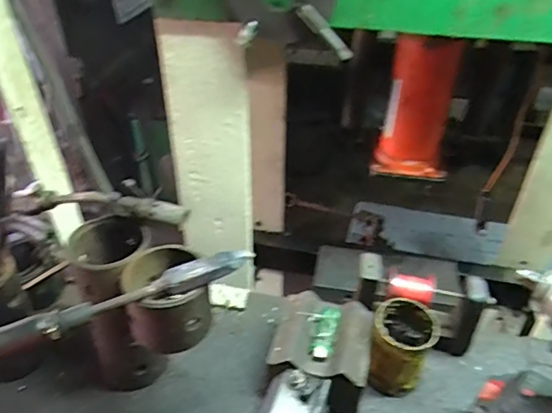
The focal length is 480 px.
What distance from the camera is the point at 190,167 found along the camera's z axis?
803 millimetres

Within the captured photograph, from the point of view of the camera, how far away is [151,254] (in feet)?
1.73

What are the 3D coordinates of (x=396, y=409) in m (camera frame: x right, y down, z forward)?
(0.156, 0.264, 0.622)

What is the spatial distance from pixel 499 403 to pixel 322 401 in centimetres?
18.9

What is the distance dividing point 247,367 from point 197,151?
1.139 feet

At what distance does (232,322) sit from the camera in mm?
725

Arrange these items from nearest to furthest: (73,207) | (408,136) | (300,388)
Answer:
(300,388) < (73,207) < (408,136)

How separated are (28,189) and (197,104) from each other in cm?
26.8

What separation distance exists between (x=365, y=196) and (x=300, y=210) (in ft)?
1.02

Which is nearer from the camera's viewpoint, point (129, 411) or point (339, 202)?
point (129, 411)

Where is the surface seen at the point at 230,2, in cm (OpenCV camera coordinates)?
(-5.8, -25.8, 60.6)

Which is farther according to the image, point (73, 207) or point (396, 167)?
point (396, 167)

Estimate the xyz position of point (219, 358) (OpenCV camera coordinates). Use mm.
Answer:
(-80, 216, 676)

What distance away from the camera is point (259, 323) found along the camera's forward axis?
2.369ft

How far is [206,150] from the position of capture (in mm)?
776

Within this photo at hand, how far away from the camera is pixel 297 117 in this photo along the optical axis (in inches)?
73.22

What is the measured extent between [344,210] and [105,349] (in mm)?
1683

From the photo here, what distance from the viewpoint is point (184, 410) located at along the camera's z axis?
0.62 metres

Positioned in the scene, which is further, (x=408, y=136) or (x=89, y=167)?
(x=408, y=136)

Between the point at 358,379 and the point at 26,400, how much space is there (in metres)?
0.44

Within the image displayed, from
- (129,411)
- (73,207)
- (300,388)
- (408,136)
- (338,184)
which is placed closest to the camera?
(300,388)

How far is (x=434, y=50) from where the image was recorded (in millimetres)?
690

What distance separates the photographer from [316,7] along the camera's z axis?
588 mm
